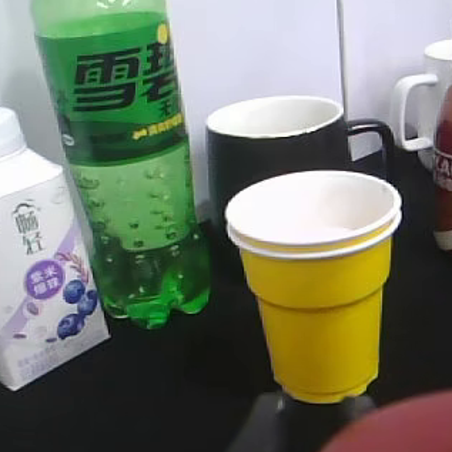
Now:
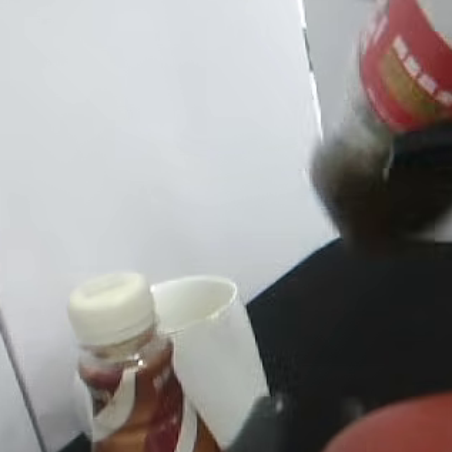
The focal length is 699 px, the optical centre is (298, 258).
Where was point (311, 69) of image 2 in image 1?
out of view
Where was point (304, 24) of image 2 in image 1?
out of view
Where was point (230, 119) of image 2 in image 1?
out of view
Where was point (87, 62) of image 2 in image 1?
out of view
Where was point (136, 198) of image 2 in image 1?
out of view
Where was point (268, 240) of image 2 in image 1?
out of view
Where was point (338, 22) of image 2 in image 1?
out of view
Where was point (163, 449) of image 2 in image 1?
out of view
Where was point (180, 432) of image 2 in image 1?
out of view
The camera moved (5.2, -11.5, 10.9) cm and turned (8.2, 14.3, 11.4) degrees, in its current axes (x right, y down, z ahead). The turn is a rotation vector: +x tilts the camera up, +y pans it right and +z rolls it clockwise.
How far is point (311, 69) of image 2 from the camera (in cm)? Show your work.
Match in image 1: out of view, so can't triangulate
Estimated depth ~ 69.6 cm
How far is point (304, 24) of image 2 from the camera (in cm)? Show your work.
Match in image 1: out of view, so can't triangulate
Estimated depth ~ 67.8 cm
